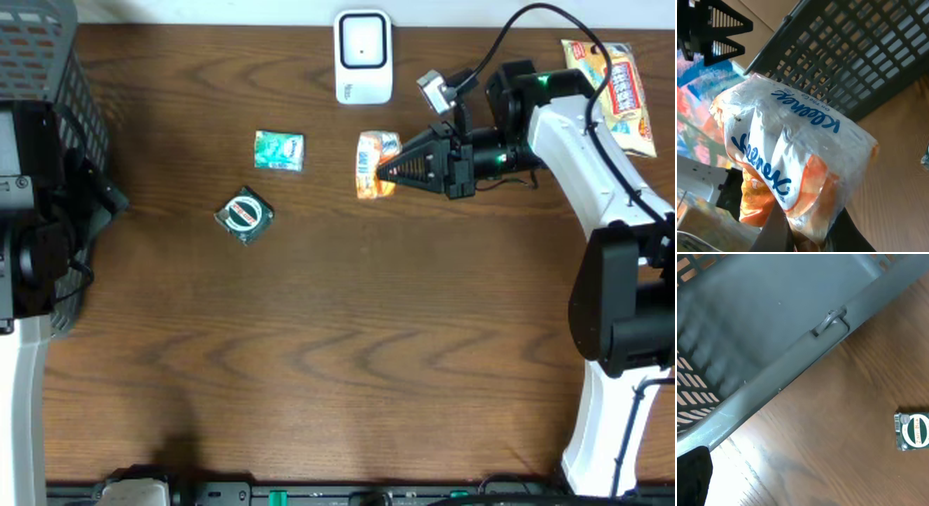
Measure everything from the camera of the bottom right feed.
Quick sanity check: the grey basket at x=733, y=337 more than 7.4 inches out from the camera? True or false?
True.
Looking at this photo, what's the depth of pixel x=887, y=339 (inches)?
17 inches.
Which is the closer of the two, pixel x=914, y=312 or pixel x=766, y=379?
Pixel x=766, y=379.
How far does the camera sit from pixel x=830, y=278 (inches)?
17 inches.
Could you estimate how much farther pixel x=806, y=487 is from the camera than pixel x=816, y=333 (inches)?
8 inches.
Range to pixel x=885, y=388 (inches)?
16 inches.
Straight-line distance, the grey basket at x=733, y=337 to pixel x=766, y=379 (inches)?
10 inches.
